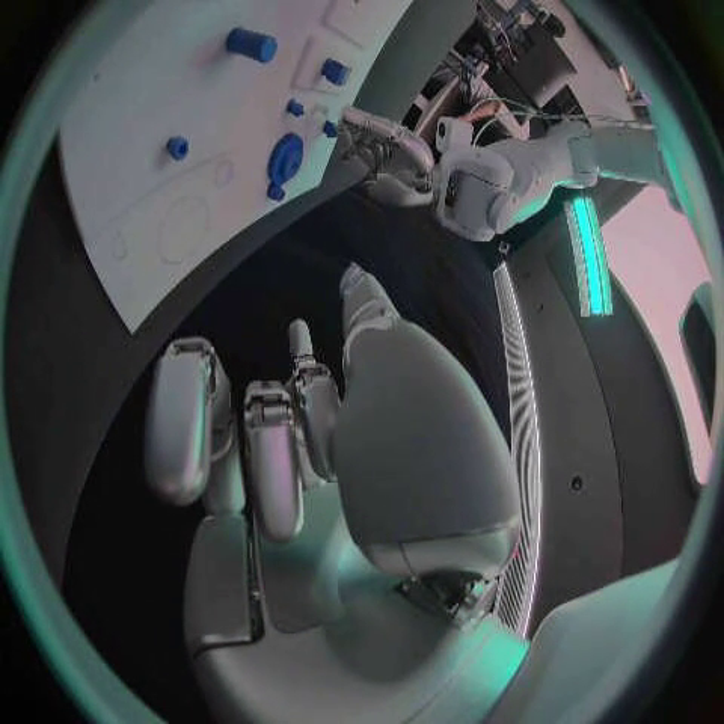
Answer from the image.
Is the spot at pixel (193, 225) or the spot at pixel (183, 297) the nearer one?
the spot at pixel (193, 225)

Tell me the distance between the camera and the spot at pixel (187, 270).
18.5 cm

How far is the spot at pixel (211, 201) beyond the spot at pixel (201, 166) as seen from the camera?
4.1 cm

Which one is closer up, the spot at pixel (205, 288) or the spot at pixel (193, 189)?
the spot at pixel (193, 189)

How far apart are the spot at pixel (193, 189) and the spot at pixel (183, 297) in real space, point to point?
13.5 cm

